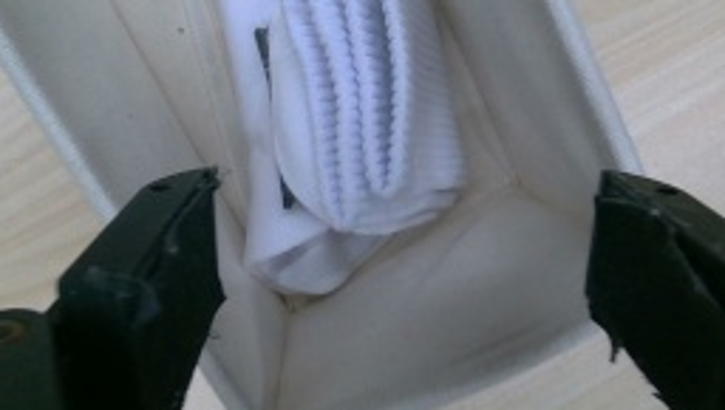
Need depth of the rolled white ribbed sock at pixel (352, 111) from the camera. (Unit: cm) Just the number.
15.5

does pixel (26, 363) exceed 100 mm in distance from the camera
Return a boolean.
false

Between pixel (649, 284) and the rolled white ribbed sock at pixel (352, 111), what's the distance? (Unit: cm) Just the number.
8.9

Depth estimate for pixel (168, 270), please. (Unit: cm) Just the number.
7.7

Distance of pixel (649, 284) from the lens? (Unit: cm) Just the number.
8.5

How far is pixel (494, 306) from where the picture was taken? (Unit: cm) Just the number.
15.1

